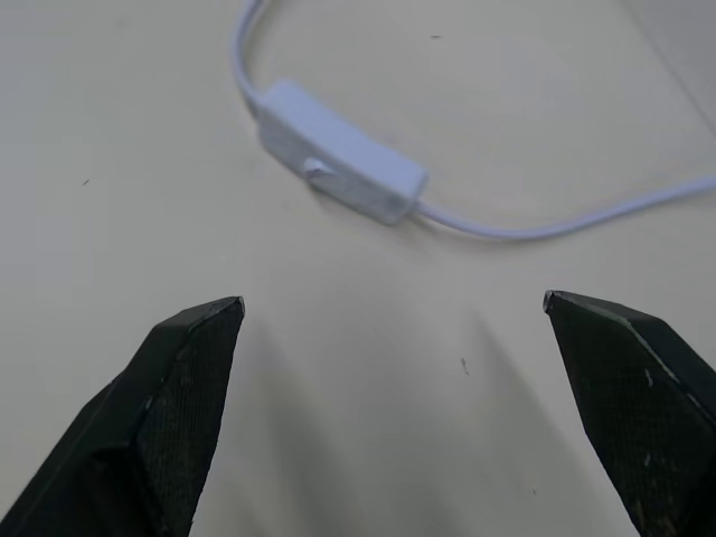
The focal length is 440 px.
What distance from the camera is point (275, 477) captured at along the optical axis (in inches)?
4.70

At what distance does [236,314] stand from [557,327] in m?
0.07

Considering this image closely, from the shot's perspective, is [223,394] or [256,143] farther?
[256,143]

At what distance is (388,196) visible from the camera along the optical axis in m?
0.14

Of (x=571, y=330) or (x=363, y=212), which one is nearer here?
(x=571, y=330)

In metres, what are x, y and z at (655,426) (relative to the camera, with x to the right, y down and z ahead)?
(0.045, 0.024, 0.065)

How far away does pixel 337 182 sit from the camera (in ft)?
0.47

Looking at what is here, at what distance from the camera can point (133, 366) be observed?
0.220 feet

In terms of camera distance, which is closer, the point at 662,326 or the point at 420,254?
the point at 662,326

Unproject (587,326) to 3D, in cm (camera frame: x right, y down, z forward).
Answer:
(4.5, 1.1, 8.5)

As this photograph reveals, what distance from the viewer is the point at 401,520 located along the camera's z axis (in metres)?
0.12

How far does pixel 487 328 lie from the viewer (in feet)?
0.49

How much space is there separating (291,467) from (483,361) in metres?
0.07

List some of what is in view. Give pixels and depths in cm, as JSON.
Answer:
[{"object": "switch", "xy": [341, 167], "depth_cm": 13.7}]

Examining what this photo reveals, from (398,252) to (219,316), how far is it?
0.08 metres

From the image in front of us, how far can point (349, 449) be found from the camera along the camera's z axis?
0.13 meters

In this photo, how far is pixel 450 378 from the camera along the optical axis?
0.14 metres

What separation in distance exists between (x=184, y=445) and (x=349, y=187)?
0.10 m
